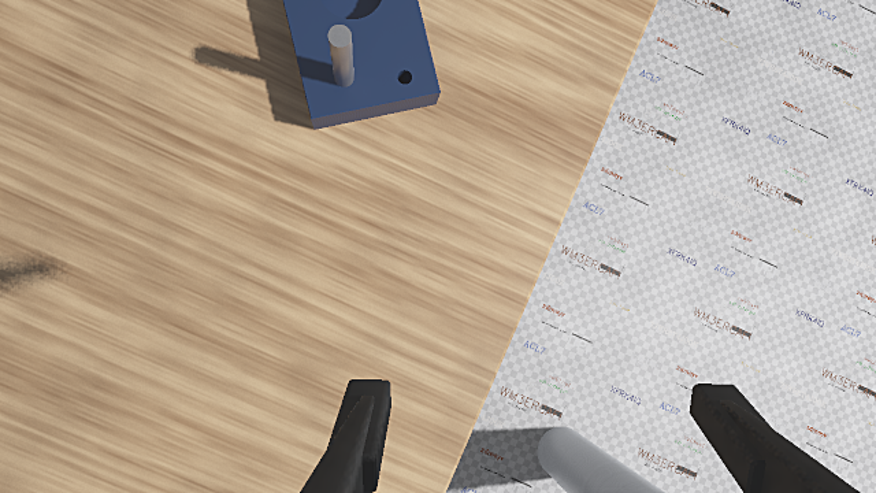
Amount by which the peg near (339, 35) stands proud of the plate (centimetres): 5.8
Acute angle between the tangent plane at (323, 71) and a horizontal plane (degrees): 0
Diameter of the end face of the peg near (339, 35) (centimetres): 1.1
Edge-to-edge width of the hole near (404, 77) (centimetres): 0.8
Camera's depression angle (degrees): 83
